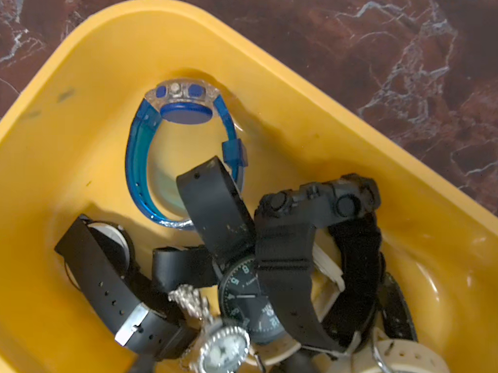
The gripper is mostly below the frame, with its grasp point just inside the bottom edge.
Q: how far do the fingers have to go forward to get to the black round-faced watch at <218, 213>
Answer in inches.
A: 2.4 inches
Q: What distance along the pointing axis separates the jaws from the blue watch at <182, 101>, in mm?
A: 109 millimeters
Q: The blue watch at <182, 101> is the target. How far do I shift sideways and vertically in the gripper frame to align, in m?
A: left by 0.020 meters / up by 0.045 meters
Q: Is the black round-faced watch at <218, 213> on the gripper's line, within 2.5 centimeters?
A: yes
